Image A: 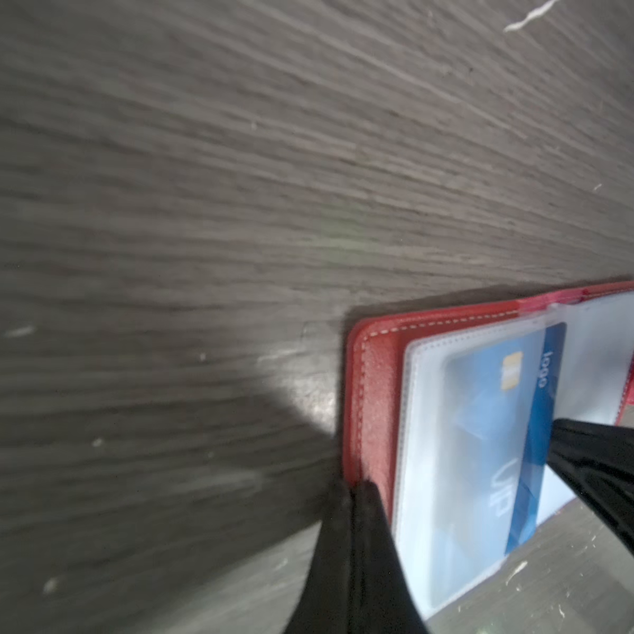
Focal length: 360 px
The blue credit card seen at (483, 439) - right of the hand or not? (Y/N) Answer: Y
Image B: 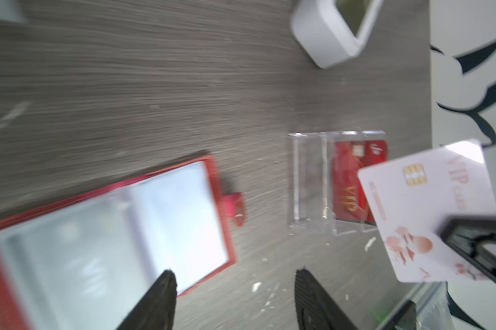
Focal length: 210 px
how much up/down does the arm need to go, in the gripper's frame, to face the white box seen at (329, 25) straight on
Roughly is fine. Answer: 11 cm up
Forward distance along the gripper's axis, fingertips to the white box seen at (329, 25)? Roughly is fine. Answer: Roughly 18 cm
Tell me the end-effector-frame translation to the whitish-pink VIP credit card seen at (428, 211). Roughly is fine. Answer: 11 cm to the right / 1 cm up / 4 cm forward
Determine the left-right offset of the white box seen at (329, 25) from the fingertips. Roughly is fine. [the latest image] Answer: 10 cm to the right
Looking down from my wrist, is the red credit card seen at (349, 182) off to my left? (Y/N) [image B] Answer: N
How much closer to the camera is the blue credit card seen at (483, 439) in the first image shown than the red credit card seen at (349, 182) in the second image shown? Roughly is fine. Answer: 13 cm
